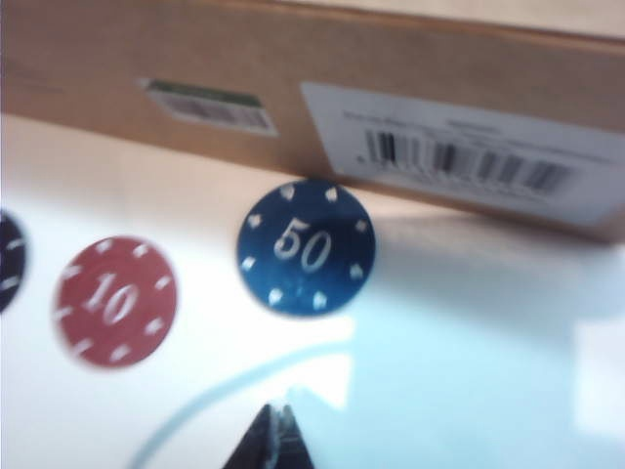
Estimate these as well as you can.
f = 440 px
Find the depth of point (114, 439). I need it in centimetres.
The camera is 12.1 centimetres from point (114, 439).
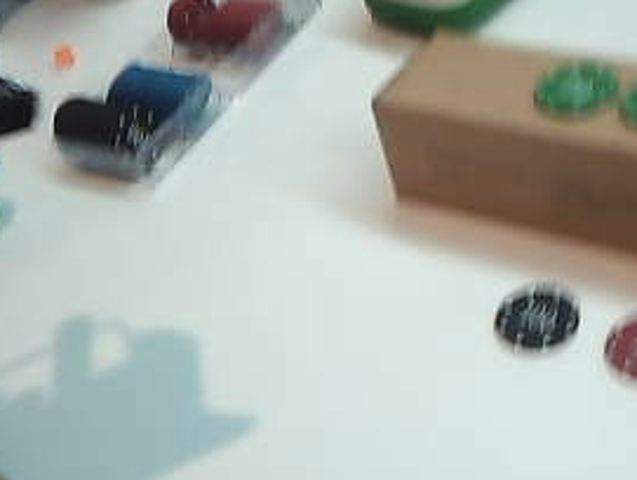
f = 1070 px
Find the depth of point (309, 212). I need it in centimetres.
The camera is 58.7 centimetres from point (309, 212).
